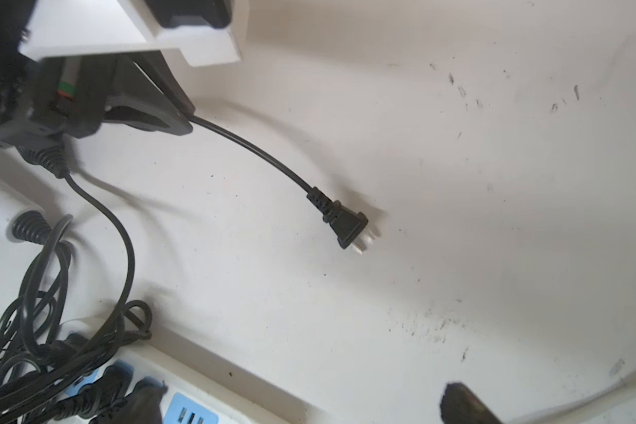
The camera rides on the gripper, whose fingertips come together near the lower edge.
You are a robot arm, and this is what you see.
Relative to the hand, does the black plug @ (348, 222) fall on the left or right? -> right
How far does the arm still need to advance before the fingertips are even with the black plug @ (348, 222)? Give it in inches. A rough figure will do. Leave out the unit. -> 6
